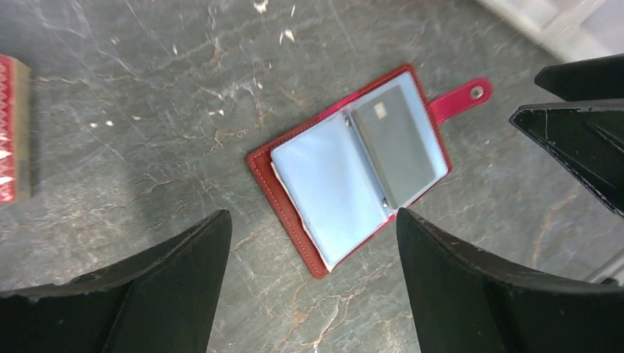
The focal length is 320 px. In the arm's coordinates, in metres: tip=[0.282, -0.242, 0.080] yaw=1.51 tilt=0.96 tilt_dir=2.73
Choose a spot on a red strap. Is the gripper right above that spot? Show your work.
Red strap: pixel (473, 93)
Where the gripper would land: (267, 205)
Offset right in the image ≈ 0.201 m
Offset up in the image ≈ 0.095 m
Image right, in the arm's axes = (cos(yaw), sin(yaw)) = (cos(1.51), sin(1.51)) = (0.061, 0.998)
Image up, in the arm's axes = (-sin(yaw), cos(yaw)) = (-0.998, 0.061)
Move = offset right × image right + offset up × image up = 0.201 × (0.061, 0.998) + 0.095 × (-0.998, 0.061) = (-0.083, 0.206) m
Goal = tip + move = (0.282, -0.242) + (-0.083, 0.206) = (0.199, -0.036) m
Distance to move = √((-0.083)² + 0.206²) = 0.222 m
Lined up (within 0.02 m)? 0.222 ≥ 0.02, so no
